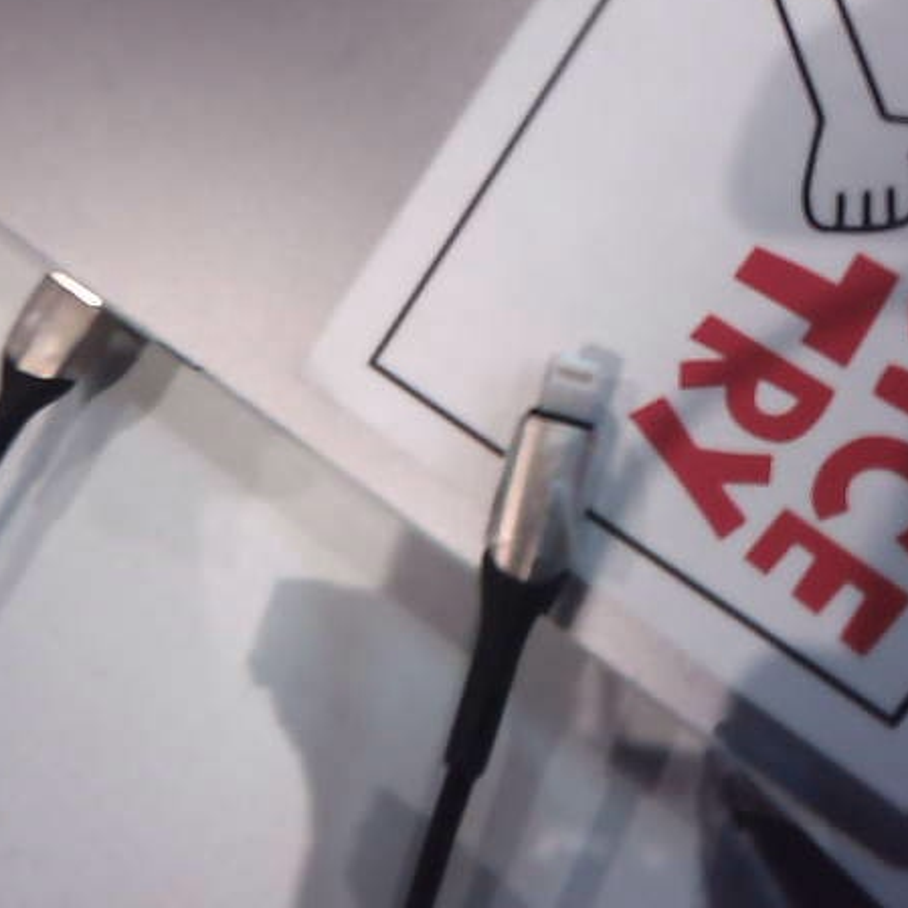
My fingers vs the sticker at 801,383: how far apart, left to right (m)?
right: 0.054 m
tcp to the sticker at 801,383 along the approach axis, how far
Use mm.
33 mm
